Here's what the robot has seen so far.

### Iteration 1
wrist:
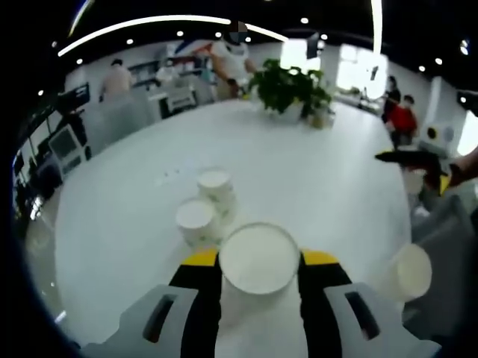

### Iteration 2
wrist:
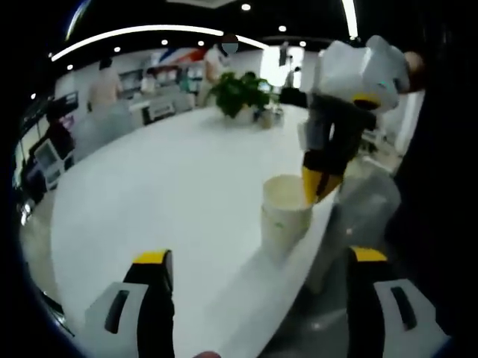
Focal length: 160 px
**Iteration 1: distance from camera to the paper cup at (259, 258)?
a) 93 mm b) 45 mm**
a)

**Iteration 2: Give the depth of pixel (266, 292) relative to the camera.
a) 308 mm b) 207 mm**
b)

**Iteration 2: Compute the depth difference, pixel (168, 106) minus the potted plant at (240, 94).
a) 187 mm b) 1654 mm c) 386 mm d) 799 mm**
b)

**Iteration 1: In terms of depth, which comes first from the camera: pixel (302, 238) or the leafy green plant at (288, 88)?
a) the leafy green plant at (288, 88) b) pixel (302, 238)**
b)

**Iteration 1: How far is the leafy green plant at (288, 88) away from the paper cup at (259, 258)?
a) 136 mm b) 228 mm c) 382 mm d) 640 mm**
d)

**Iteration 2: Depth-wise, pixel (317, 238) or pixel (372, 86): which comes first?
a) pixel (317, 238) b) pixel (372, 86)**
b)

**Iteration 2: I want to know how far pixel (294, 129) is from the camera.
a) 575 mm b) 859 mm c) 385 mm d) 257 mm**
b)

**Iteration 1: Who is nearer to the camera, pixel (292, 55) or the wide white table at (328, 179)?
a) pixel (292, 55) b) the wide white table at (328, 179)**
b)

